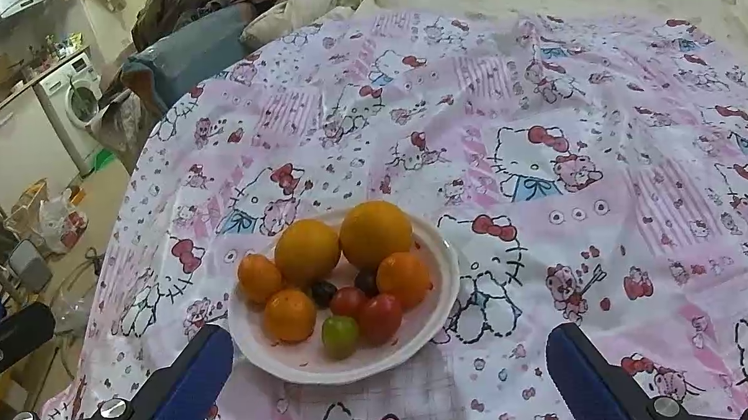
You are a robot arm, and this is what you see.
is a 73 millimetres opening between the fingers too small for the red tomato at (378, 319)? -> nope
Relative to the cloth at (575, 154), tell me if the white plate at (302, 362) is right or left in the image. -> left
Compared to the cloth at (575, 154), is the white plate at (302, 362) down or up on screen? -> down
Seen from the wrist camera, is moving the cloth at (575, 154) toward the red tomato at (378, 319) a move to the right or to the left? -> left
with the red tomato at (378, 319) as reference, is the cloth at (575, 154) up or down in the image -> up
